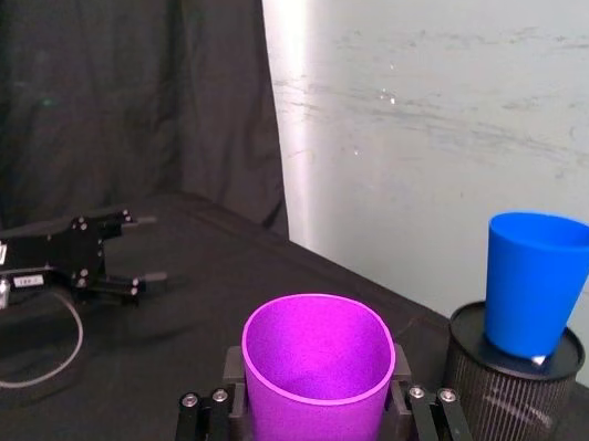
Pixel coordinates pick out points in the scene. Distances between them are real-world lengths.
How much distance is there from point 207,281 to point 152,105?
1.405 feet

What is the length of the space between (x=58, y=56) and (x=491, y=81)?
68.6cm

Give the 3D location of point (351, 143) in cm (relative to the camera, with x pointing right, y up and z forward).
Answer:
(11.7, 16.0, 90.3)

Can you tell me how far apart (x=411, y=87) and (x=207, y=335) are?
54.8 cm

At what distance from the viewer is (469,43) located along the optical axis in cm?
65.7

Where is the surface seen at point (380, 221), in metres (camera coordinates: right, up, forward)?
(0.174, -0.002, 0.895)

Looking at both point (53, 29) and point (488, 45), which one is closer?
point (488, 45)

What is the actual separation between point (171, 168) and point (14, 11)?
36.3 cm

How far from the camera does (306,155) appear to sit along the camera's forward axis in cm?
102.7

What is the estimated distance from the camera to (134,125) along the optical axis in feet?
2.670

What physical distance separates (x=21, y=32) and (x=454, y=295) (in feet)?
2.786

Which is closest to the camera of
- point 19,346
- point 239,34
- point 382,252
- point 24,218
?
point 19,346

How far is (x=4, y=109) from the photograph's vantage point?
68.5 cm

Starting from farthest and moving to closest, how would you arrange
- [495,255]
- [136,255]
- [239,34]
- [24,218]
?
[239,34] → [24,218] → [136,255] → [495,255]

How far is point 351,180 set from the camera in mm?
931

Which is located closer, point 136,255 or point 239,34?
point 136,255

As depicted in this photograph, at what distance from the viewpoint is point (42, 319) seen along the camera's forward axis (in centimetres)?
47.6

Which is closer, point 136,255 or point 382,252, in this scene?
point 136,255

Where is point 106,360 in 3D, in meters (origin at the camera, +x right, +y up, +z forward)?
(-0.183, -0.137, 0.417)

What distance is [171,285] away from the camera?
1.796 ft

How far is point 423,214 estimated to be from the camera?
31.75 inches

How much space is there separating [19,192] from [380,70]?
67.3cm

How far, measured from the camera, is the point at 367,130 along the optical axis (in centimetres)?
86.2
